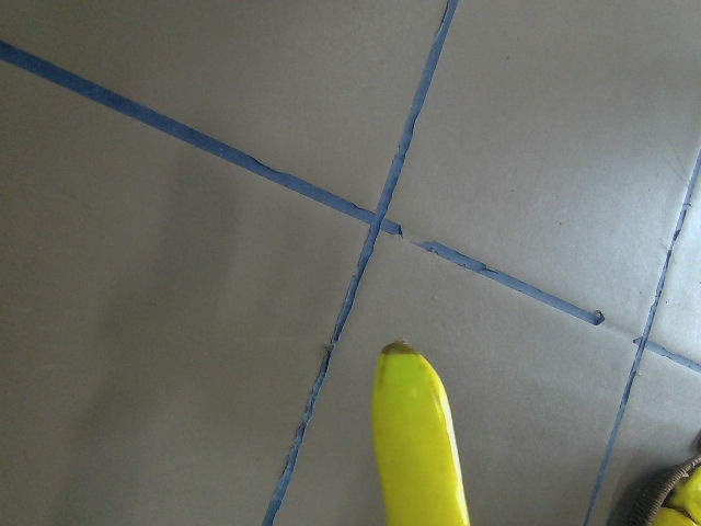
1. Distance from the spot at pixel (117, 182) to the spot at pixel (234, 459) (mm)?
approx. 214 mm
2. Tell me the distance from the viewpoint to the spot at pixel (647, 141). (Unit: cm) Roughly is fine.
approx. 57 cm
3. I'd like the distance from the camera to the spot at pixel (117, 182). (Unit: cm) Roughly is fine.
approx. 32 cm
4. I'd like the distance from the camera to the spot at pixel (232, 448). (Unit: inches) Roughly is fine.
approx. 15 in
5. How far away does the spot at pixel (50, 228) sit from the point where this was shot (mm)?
approx. 307 mm
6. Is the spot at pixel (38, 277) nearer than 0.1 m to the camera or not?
no
